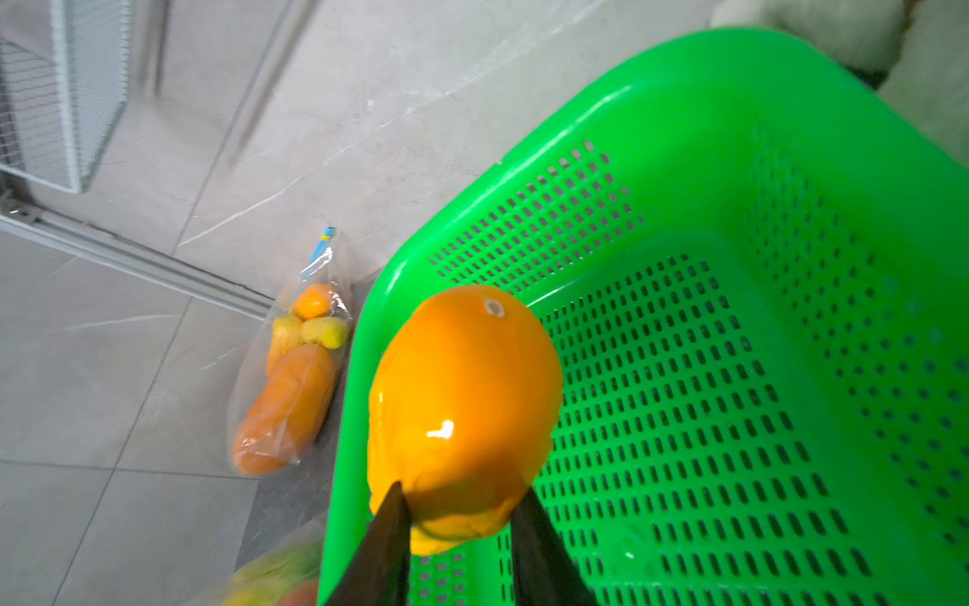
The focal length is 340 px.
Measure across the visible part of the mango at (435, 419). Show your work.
Physical size ≈ 5.4 cm
Edge pixels: (369, 418), (557, 423)
Apparent size = √((557 - 369)² + (423 - 418)²) = 188 px
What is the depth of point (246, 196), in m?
0.426
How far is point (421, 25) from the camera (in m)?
0.245
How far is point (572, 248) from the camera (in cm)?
22.8
